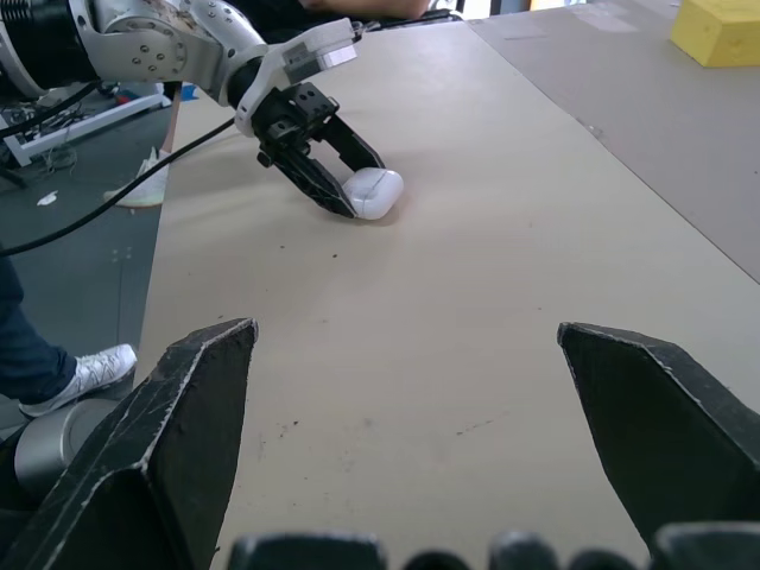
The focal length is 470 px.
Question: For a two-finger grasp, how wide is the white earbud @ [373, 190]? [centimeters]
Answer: 4.4 centimeters

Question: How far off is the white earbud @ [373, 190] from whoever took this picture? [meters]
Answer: 0.344 meters

